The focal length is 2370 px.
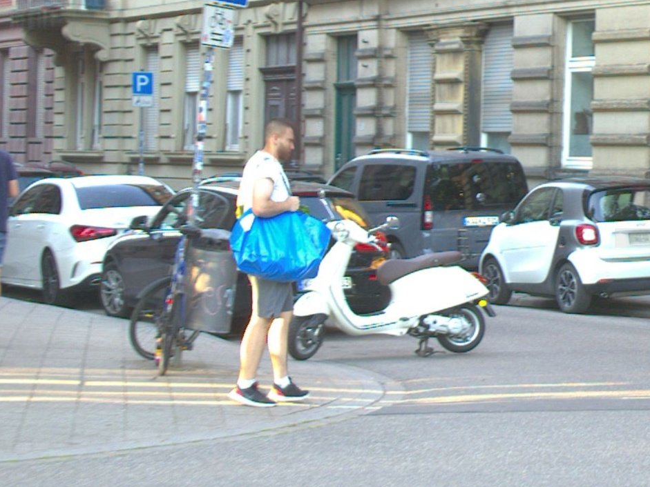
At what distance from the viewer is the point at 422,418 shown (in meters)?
15.1

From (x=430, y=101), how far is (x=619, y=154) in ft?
21.2

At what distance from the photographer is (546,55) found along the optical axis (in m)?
35.1

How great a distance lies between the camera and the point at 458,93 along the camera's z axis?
123ft

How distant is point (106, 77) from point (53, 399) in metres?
37.6

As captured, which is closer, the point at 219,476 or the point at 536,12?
the point at 219,476

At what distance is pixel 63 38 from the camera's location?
174 feet

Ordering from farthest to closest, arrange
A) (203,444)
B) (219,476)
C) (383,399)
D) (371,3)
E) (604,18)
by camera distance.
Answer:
(371,3), (604,18), (383,399), (203,444), (219,476)

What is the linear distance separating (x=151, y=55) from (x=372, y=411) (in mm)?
35141

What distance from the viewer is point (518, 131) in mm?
36285

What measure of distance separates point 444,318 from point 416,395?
2.62m

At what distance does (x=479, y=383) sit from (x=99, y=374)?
280 cm

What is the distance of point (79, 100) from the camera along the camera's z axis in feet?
178

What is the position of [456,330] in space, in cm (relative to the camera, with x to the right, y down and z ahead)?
(109, 72, 1956)

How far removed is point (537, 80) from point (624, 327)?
468 inches

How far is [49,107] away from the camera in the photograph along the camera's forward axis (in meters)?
56.4

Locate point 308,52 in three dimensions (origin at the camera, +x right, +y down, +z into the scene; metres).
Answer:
(-0.30, -3.47, 43.35)

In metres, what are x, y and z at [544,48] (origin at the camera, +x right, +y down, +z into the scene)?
(3.27, -2.89, 35.12)

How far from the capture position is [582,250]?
88.2 ft

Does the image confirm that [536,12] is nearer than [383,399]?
No

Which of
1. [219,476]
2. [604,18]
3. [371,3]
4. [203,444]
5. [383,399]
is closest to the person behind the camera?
[219,476]

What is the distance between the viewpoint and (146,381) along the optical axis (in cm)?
1673
